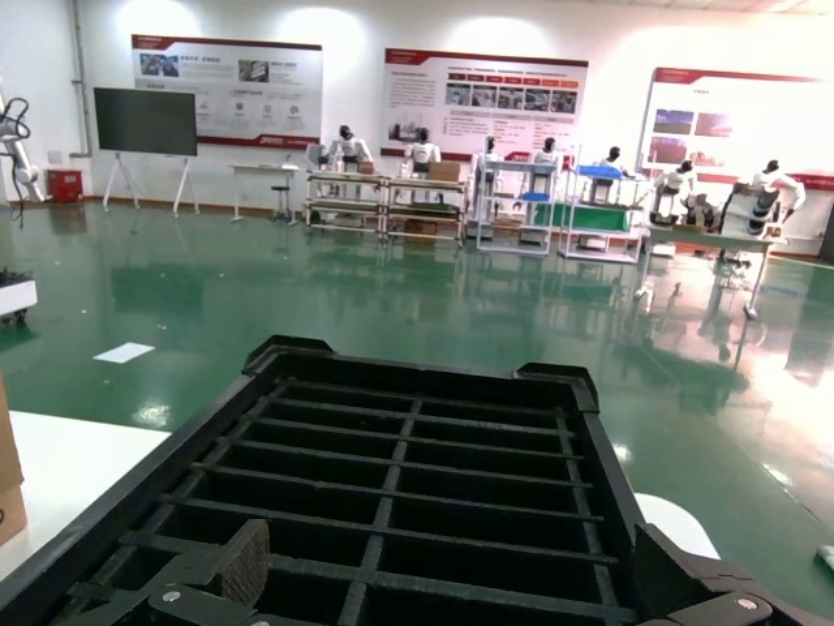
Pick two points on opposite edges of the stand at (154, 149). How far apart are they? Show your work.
Physical span ≈ 127.4 cm
Edges: (99, 149), (197, 149)
Span in the image = 197 - 99 = 98 px
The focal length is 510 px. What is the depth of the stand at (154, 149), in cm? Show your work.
Depth = focal length · physical span / span in the image = 510 · 127.4 / 98 = 663.0 cm
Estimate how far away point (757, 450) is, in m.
2.204
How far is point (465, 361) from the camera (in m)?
2.865
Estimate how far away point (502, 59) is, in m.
6.117
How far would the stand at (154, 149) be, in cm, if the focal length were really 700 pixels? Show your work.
Depth = focal length · physical span / span in the image = 700 · 127.4 / 98 = 910.0 cm
